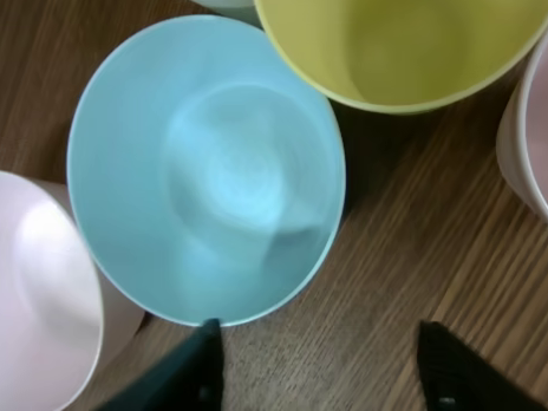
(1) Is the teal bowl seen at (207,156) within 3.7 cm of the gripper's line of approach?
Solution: no
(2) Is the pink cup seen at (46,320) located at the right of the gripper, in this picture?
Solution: no
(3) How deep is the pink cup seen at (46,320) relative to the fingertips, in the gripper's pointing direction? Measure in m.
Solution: approximately 0.104 m
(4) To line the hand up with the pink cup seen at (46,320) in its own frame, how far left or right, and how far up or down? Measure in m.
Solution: left: 0.172 m, then down: 0.092 m
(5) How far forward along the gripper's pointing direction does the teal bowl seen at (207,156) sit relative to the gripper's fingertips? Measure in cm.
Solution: approximately 11.5 cm
